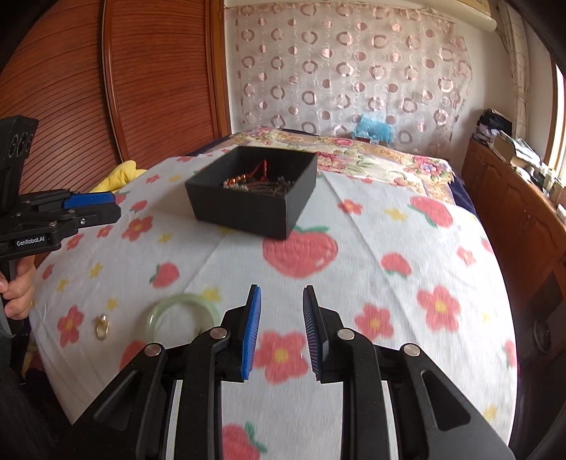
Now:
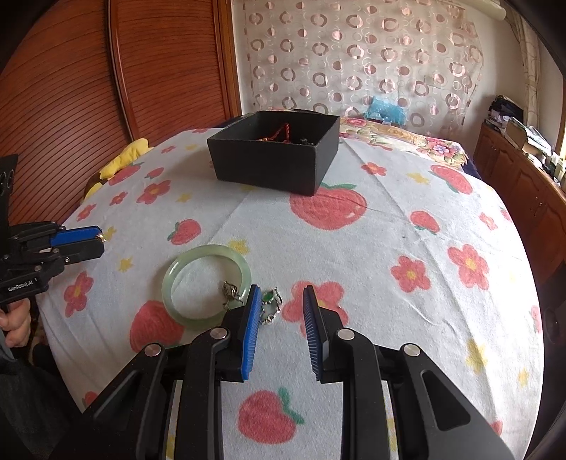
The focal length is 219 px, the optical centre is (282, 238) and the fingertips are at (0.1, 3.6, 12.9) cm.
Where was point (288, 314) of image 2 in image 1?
[255, 361]
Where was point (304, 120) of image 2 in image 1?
[282, 156]
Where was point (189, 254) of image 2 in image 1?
[168, 301]
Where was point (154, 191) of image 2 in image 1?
[137, 227]
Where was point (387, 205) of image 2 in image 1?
[358, 249]
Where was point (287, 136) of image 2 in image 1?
[264, 173]
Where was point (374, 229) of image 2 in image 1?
[342, 276]
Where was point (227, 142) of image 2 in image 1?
[203, 187]
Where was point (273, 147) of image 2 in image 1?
[245, 195]
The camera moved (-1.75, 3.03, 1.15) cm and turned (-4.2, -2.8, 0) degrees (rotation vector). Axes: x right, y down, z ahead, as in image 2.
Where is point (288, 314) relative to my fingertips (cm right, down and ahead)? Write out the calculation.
Match in image 1: (255, 361)
Lens distortion: too large to triangulate
Estimated depth: about 13.9 cm
Right of the camera: about 0.4 cm
Down from the camera: about 5.0 cm
Offset = (right, down, depth) - fingertips = (0.4, 5.0, 13.9) - (0.1, 3.6, 12.9) = (0.3, 1.4, 1.0) cm
If I closed now, would that point be between the fingertips? maybe
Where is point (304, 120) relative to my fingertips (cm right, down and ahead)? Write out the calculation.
Match in image 1: (282, 156)
Lens distortion: too large to triangulate
Estimated depth: about 27.8 cm
Right of the camera: about 3.2 cm
Down from the camera: about -16.9 cm
Offset = (right, down, depth) - fingertips = (3.2, -16.9, 27.8) - (0.1, 3.6, 12.9) = (3.1, -20.5, 14.9) cm
If I closed now, would that point be between the fingertips? no
